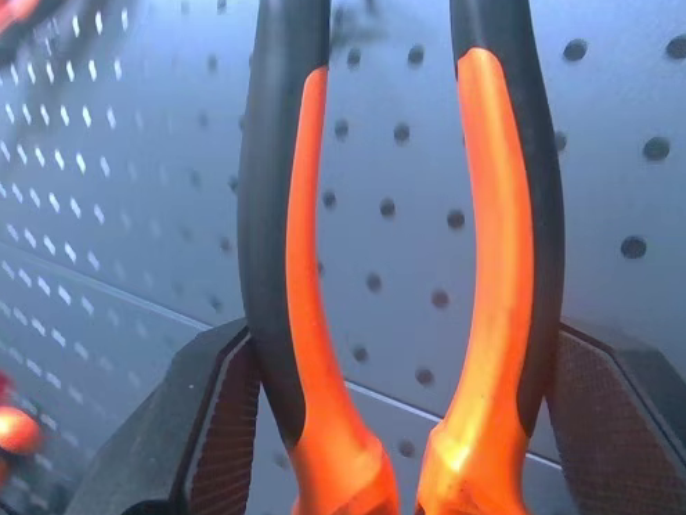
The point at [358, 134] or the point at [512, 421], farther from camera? The point at [358, 134]
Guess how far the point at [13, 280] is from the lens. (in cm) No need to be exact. About 33 centimetres
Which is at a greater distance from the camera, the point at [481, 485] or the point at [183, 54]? The point at [183, 54]
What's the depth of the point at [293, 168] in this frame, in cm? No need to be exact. About 8 centimetres
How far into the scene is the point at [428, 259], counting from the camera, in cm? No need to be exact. About 16 centimetres
